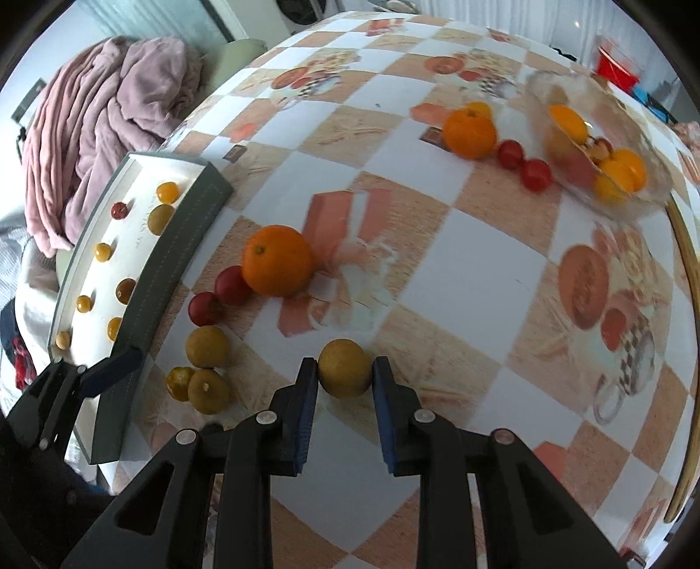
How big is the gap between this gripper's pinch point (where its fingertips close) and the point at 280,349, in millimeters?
40

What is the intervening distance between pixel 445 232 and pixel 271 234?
0.093m

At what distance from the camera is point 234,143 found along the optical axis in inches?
8.43

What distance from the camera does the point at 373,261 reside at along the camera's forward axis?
14.5cm

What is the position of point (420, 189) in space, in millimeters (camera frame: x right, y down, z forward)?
(47, -67, 150)

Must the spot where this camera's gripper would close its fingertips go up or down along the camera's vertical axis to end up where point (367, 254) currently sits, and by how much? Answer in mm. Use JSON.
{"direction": "up", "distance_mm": 61}

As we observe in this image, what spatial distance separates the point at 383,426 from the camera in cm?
8.6

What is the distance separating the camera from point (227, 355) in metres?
0.144

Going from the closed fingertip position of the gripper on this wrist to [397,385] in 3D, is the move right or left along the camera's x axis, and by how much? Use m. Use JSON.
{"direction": "right", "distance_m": 0.020}

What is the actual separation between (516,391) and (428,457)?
7.6 cm

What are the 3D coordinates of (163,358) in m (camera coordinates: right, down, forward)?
(-0.136, 0.045, 0.167)

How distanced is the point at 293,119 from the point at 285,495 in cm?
28.5

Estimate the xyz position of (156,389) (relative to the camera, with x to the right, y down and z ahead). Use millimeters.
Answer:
(-143, 70, 162)

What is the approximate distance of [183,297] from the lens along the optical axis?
175mm

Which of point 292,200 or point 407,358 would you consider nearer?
point 407,358

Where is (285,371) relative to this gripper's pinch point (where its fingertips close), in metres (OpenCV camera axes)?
(-0.032, 0.003, 0.011)

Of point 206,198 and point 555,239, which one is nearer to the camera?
point 555,239

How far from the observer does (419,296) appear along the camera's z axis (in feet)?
0.436

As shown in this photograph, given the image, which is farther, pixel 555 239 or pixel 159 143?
pixel 159 143

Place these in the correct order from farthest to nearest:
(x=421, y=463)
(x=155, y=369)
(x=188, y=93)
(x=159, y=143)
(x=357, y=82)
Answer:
(x=188, y=93) → (x=159, y=143) → (x=357, y=82) → (x=155, y=369) → (x=421, y=463)

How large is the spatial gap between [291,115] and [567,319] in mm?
265

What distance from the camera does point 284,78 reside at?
236 millimetres

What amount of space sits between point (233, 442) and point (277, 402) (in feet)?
0.088

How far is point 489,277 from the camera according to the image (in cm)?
12.5

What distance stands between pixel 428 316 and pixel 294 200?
0.375ft

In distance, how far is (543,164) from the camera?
0.114m

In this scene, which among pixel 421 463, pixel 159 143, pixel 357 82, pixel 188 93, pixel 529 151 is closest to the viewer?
pixel 421 463
